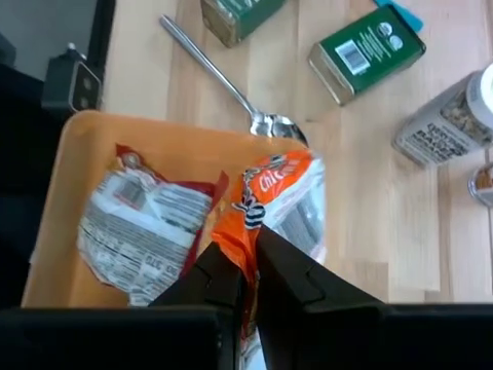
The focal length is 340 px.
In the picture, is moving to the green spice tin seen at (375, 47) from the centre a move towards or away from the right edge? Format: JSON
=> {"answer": "towards"}
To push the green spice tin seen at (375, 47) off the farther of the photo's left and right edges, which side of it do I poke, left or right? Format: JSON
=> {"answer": "right"}
